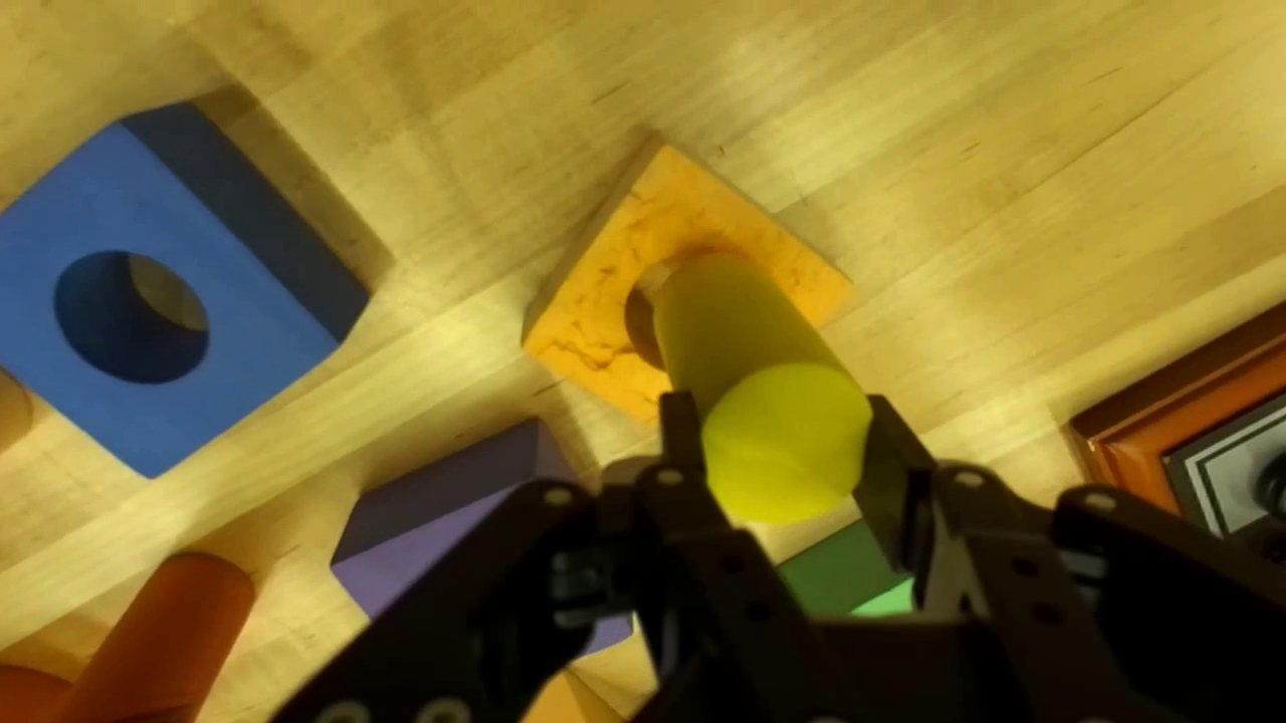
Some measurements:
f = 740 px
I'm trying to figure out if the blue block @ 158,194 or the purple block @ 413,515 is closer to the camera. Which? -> blue block
